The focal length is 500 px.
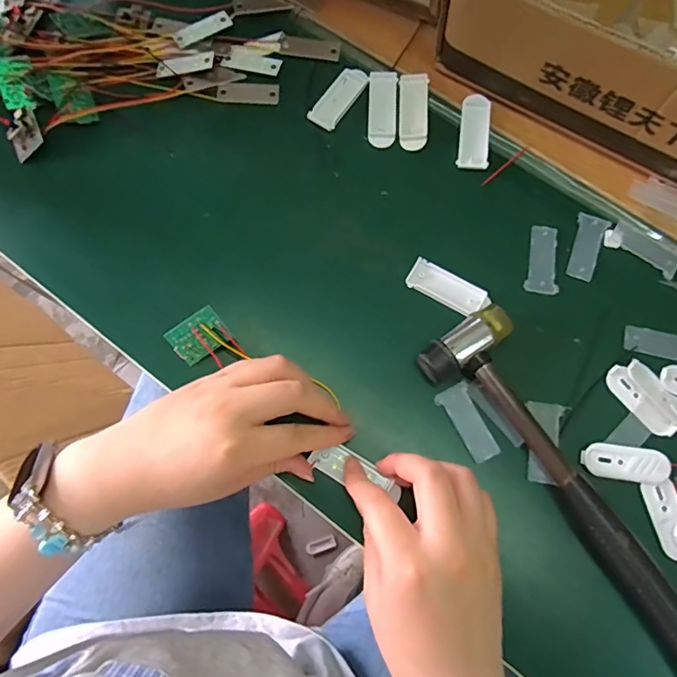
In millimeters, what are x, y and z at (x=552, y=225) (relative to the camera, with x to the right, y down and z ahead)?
(147, -78, 346)

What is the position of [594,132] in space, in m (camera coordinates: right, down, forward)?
(0.173, -0.140, 0.340)

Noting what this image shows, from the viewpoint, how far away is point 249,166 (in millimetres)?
361

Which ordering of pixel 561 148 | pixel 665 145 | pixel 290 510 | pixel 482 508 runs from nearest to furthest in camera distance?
pixel 482 508
pixel 665 145
pixel 561 148
pixel 290 510

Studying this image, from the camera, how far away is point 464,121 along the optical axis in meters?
0.36

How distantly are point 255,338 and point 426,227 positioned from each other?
140mm

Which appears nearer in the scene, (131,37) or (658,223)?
(658,223)

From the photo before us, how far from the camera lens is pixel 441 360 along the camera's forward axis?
0.30 metres

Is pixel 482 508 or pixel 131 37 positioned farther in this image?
pixel 131 37

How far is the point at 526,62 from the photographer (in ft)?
1.05

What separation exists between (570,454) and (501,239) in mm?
147

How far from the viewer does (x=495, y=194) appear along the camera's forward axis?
0.35 meters

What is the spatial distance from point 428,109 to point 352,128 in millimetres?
56

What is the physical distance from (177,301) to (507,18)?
271 mm

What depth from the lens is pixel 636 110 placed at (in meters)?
0.30

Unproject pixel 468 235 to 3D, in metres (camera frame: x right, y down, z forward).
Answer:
(0.089, -0.071, 0.347)

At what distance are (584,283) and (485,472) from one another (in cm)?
14.2

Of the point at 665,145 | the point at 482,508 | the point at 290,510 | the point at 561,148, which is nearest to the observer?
the point at 482,508

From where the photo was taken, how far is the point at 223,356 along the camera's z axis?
12.69 inches

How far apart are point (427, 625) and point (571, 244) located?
252 mm

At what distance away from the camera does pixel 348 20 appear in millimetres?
387

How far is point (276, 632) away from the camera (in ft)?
1.47

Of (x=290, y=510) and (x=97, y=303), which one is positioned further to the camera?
(x=290, y=510)
